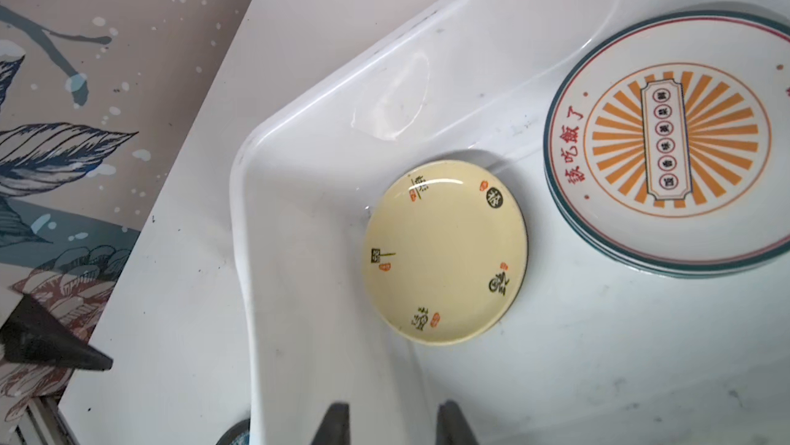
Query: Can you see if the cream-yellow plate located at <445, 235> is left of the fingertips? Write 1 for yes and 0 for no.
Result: 0
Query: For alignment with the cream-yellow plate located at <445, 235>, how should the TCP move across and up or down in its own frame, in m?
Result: The gripper should go 0.052 meters to the right and 0.121 meters down.
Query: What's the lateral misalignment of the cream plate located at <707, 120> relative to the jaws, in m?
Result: Maybe 0.224 meters to the right.
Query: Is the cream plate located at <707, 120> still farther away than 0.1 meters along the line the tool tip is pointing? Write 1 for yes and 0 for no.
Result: 1
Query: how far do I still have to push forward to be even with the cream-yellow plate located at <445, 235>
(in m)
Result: About 0.256 meters along the axis.
